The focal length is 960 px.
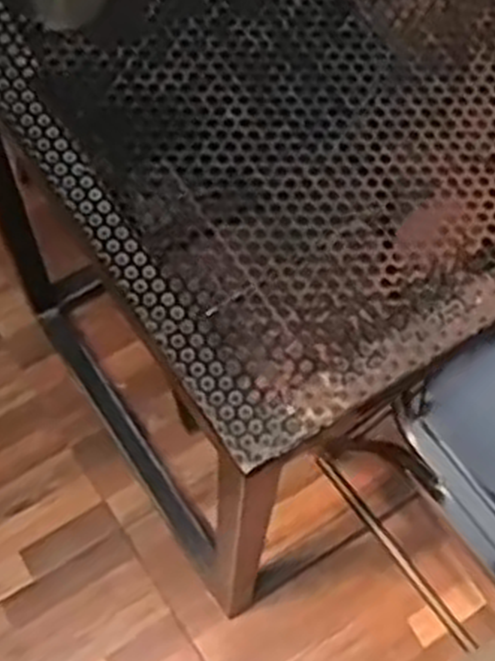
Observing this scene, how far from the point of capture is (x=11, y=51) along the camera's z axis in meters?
0.858

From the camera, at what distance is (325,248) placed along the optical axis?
791 millimetres

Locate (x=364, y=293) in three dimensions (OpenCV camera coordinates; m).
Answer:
(0.094, -0.029, 0.771)

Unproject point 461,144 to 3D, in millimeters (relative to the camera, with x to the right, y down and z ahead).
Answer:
(186, -162, 841)

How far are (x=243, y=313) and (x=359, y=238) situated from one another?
12.0cm

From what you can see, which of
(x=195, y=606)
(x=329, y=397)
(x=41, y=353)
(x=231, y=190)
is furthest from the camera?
(x=41, y=353)

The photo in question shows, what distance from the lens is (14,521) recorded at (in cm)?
140.0

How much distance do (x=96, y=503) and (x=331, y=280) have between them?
2.494 feet

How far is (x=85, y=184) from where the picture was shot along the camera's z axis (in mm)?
804

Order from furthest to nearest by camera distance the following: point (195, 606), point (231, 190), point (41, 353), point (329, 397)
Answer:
1. point (41, 353)
2. point (195, 606)
3. point (231, 190)
4. point (329, 397)

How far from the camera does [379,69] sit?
0.873 metres

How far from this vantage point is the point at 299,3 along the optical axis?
0.907m

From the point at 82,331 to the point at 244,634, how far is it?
0.511 m

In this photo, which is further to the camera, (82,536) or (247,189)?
(82,536)

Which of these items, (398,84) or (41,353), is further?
(41,353)

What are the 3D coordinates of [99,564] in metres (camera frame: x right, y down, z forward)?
(-0.211, 0.335, 1.370)

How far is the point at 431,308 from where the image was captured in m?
0.765

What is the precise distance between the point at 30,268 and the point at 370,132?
0.748m

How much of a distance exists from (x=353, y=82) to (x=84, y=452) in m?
0.793

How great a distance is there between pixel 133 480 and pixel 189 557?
142 mm

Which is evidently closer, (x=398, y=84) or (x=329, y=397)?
(x=329, y=397)

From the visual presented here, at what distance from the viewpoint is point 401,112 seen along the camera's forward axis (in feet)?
2.800

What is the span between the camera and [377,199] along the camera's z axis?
0.814 meters
